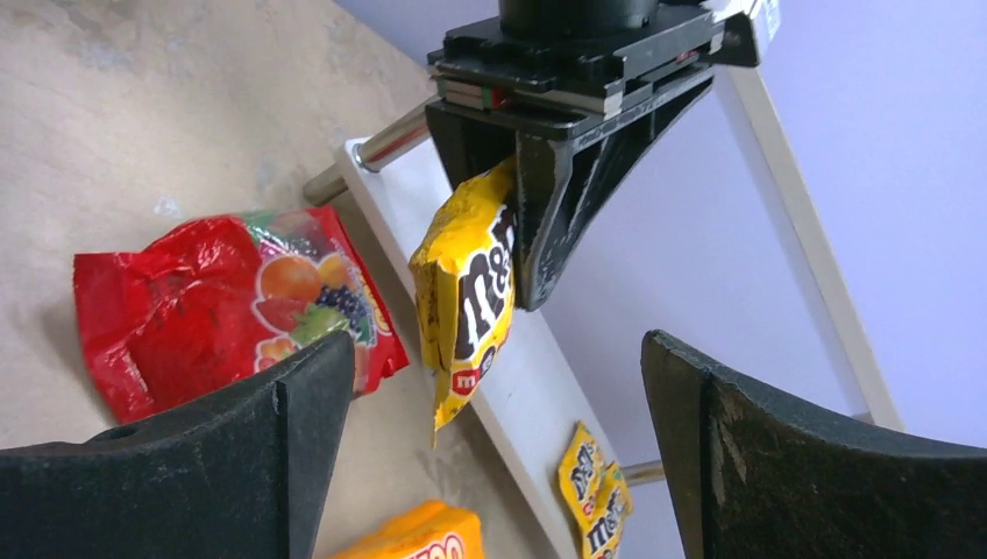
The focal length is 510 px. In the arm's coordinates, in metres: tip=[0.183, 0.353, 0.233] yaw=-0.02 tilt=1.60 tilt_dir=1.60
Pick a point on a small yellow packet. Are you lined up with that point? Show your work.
Small yellow packet: at (461, 264)
Where the gripper would land if it went straight down: (465, 352)
Gap right in the picture ≈ -0.017 m
Gap up in the picture ≈ 0.017 m
Picture right, in the arm's axes = (cos(yaw), sin(yaw)) = (cos(-0.02), sin(-0.02)) = (1.000, -0.020)
Picture up, in the arm's axes = (-sin(yaw), cos(yaw)) = (0.020, 1.000)
Move = gap right * picture right + gap up * picture up = -0.017 * (1.000, -0.020) + 0.017 * (0.020, 1.000) = (-0.017, 0.017) m
New position = tip + move = (0.183, 0.353) + (-0.017, 0.017) = (0.166, 0.370) m
Distance to move = sqrt((-0.017)^2 + 0.017^2) = 0.024 m
Lined up (within 0.02 m)? 0.024 >= 0.02, so no
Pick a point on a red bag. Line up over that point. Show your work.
Red bag: at (200, 308)
Where the gripper would land if it went straight down: (465, 352)
Gap right in the picture ≈ -0.017 m
Gap up in the picture ≈ 0.089 m
Picture right, in the arm's axes = (cos(yaw), sin(yaw)) = (cos(-0.02), sin(-0.02)) = (1.000, -0.020)
Picture up, in the arm's axes = (-sin(yaw), cos(yaw)) = (0.020, 1.000)
Move = gap right * picture right + gap up * picture up = -0.017 * (1.000, -0.020) + 0.089 * (0.020, 1.000) = (-0.015, 0.089) m
New position = tip + move = (0.183, 0.353) + (-0.015, 0.089) = (0.168, 0.442) m
Distance to move = sqrt((-0.015)^2 + 0.089^2) = 0.090 m
Already lined up (within 0.02 m)? 0.090 >= 0.02, so no
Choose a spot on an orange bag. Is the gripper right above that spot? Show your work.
Orange bag: at (433, 532)
Where the gripper would land if it went straight down: (465, 352)
Gap right in the picture ≈ 0.168 m (measured parallel to the ground, though from here the point appears left of the landing spot)
Gap up in the picture ≈ 0.012 m (measured parallel to the ground, though from here the point appears below the landing spot)
Picture right, in the arm's axes = (cos(yaw), sin(yaw)) = (cos(-0.02), sin(-0.02)) = (1.000, -0.020)
Picture up, in the arm's axes = (-sin(yaw), cos(yaw)) = (0.020, 1.000)
Move = gap right * picture right + gap up * picture up = 0.168 * (1.000, -0.020) + 0.012 * (0.020, 1.000) = (0.168, 0.009) m
New position = tip + move = (0.183, 0.353) + (0.168, 0.009) = (0.351, 0.362) m
Distance to move = sqrt(0.168^2 + 0.009^2) = 0.168 m
Lined up (within 0.02 m)? 0.168 >= 0.02, so no
